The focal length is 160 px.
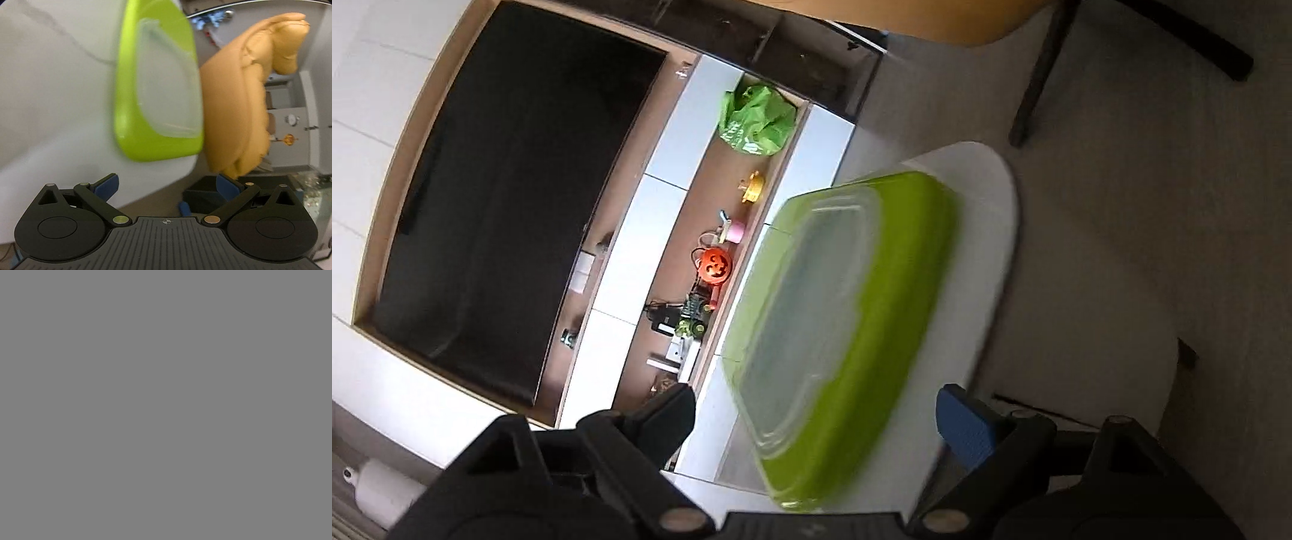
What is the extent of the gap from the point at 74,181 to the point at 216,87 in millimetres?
608

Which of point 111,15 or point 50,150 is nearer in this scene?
point 50,150

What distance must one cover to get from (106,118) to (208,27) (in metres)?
2.529

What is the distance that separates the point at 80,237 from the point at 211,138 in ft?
1.960

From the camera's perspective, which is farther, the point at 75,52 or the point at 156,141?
the point at 156,141

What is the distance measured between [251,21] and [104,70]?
254.7 centimetres

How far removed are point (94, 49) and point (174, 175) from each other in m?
0.233

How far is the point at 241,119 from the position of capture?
0.508 m

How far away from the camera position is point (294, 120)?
10.807ft

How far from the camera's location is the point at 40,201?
61mm

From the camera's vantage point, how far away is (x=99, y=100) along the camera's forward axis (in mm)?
153

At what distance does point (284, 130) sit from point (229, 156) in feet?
14.120

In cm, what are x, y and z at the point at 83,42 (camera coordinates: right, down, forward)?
(-8.7, -10.0, 12.0)

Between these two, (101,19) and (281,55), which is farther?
(281,55)

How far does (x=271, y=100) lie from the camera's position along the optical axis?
484.7 cm

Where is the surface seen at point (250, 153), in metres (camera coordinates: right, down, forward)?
(0.304, 0.054, 0.504)

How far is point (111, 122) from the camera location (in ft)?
0.546

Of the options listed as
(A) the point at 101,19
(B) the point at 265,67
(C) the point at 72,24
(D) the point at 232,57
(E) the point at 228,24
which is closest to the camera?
(C) the point at 72,24

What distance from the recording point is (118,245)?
0.152 feet

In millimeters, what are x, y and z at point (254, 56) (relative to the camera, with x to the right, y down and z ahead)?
(400, -375, 547)

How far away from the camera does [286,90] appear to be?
4407 millimetres

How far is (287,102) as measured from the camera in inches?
172.19

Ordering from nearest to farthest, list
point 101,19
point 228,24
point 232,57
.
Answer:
point 101,19 → point 232,57 → point 228,24
